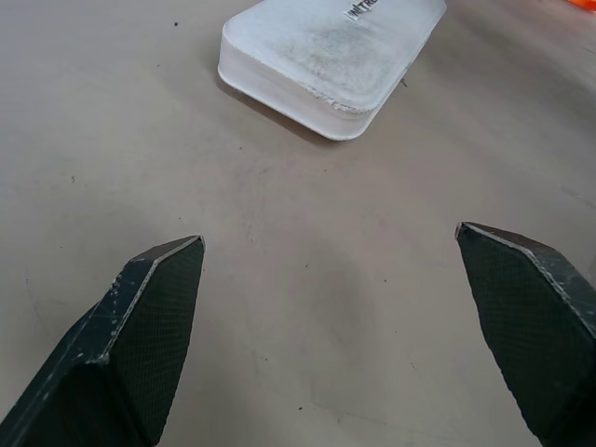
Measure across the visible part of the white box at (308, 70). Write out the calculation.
Actual size ≈ 9.6 cm
Edge pixels: (218, 70), (407, 70)
Size in pixels = 407 - 218 = 189 px
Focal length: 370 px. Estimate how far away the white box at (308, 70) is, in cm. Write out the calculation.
Distance = focal length × actual size / size in pixels = 370 × 9.6 / 189 = 18.8 cm
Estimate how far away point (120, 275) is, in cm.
7.0
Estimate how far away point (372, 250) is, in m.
0.155
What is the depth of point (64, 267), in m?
0.117
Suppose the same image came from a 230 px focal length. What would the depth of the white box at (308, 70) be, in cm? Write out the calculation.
Distance = focal length × actual size / size in pixels = 230 × 9.6 / 189 = 11.7 cm
